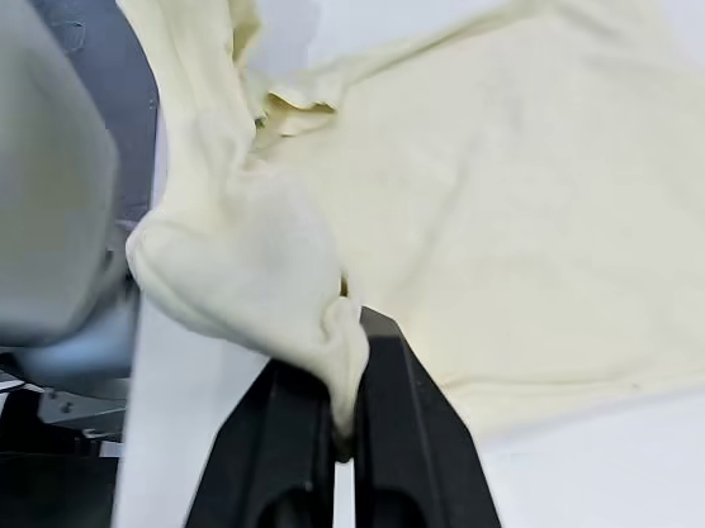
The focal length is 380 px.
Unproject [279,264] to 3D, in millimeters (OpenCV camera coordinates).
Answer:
(-14, 0, 74)

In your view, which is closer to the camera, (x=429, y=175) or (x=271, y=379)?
(x=271, y=379)

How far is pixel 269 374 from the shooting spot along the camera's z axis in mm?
61

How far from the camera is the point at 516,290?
0.190 m

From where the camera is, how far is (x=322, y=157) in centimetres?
24.8

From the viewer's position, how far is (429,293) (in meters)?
0.194

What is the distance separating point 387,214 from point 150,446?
0.170 meters

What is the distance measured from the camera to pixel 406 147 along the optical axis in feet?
0.799

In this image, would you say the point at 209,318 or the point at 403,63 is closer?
the point at 209,318

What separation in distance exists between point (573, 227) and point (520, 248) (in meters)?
0.031

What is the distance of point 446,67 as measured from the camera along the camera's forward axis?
280 mm

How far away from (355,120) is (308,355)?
22.6cm

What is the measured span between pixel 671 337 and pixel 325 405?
19.2cm

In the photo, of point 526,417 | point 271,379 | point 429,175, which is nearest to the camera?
point 271,379

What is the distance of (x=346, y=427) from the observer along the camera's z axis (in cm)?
6.1

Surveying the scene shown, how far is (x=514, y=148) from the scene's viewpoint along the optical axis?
0.233m

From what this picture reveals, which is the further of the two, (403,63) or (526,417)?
(403,63)

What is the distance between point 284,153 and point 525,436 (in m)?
0.206

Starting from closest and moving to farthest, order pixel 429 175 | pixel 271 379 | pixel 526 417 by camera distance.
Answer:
1. pixel 271 379
2. pixel 526 417
3. pixel 429 175

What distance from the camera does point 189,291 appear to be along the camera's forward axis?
2.53 inches

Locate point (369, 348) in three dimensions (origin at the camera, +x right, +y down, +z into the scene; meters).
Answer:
(0.003, 0.015, 0.065)

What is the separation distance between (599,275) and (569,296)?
2.1 cm

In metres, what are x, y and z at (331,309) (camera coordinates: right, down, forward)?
(-0.004, 0.008, 0.071)
